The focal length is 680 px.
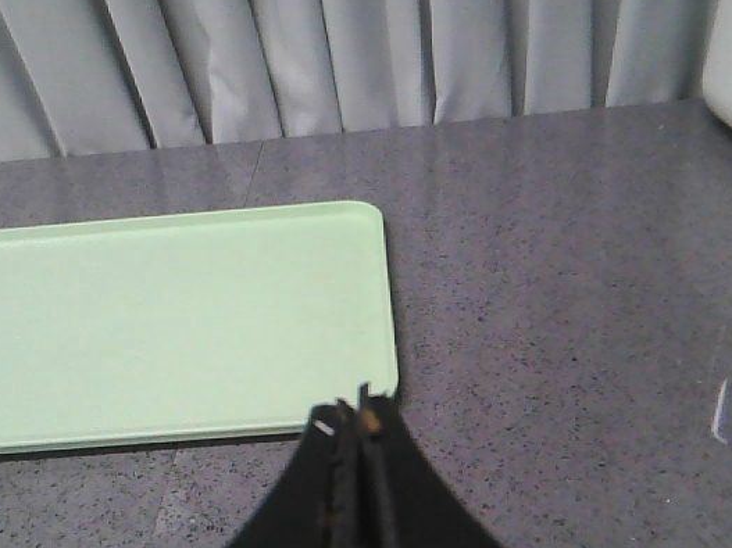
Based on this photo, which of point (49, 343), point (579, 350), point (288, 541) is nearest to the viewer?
point (288, 541)

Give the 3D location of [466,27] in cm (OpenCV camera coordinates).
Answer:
(10.2, -25.3, 70.5)

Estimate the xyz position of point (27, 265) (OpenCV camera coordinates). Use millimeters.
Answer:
(-281, -7, 562)

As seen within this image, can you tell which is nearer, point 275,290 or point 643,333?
point 643,333

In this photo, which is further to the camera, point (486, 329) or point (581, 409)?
point (486, 329)

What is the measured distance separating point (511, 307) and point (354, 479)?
15.39 inches

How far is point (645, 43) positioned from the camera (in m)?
0.719

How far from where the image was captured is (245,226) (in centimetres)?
59.0

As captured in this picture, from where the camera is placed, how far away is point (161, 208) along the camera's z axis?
2.115 ft

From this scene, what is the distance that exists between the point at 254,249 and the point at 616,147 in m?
0.364

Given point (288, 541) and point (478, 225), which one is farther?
point (478, 225)

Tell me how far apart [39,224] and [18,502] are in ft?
1.133

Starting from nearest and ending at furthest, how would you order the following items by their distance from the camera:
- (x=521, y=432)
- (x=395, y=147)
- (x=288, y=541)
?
(x=288, y=541) < (x=521, y=432) < (x=395, y=147)

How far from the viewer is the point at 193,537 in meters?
0.335

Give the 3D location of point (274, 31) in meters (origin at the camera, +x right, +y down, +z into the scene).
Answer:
(-0.097, -0.258, 0.724)

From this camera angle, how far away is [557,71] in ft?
2.424

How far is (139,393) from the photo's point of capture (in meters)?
0.420

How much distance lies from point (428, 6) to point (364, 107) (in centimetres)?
12.5

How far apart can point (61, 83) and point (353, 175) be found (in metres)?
0.344

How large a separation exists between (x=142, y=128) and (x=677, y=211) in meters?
0.562

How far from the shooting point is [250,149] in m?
0.756

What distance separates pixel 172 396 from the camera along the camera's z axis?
16.35 inches

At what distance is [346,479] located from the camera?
88 mm
